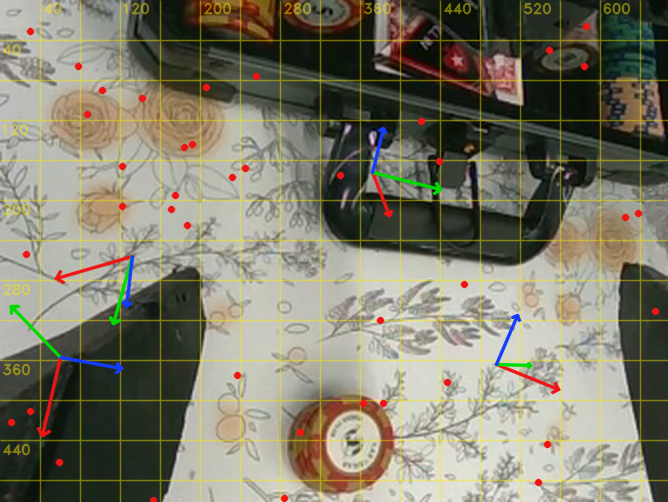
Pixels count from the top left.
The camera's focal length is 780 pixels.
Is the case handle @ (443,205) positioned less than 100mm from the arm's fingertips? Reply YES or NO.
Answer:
NO
